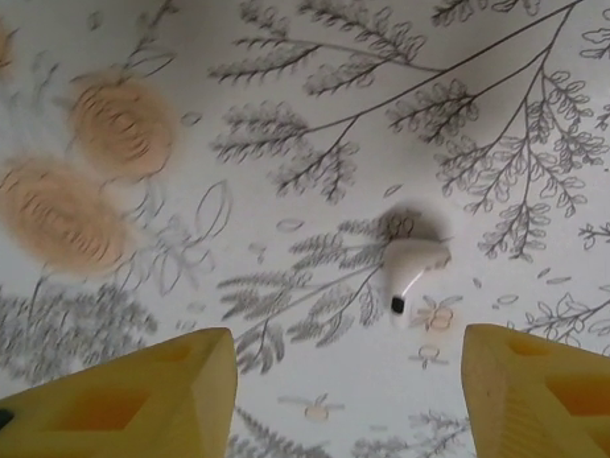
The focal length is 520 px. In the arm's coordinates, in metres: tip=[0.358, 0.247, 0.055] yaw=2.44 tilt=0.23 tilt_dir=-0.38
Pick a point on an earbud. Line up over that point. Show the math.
Earbud: pixel (408, 258)
Going straight down, the gripper lands at: (382, 216)
Offset right in the picture ≈ 0.007 m
Offset up in the picture ≈ -0.011 m
Picture right, in the arm's axes = (cos(yaw), sin(yaw)) = (cos(2.44), sin(2.44)) = (-0.764, 0.645)
Picture up, in the arm's axes = (-sin(yaw), cos(yaw)) = (-0.645, -0.764)
Move = offset right × picture right + offset up × picture up = 0.007 × (-0.764, 0.645) + (-0.011) × (-0.645, -0.764) = (0.002, 0.013) m
Goal = tip + move = (0.358, 0.247) + (0.002, 0.013) = (0.360, 0.260) m
Distance to move = √(0.002² + 0.013²) = 0.013 m
Already lined up (within 0.02 m)? 0.013 < 0.02, so yes
